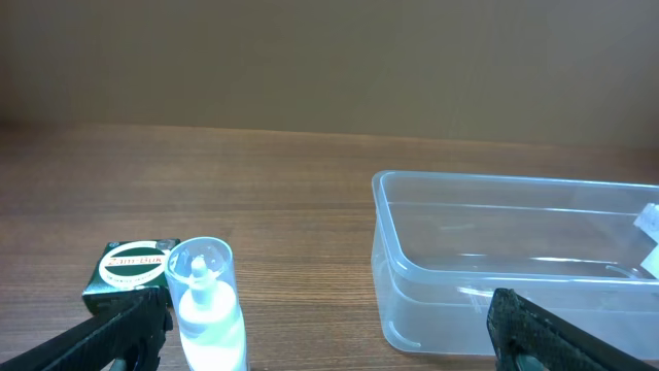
Q: Quick one: depth of the green Zam-Buk box near (129, 271), in inches?
A: 11.0 inches
Q: How much do the fingers need to go left or right to get in line with the green Zam-Buk box near (129, 271), in inches?
A: left 6.7 inches
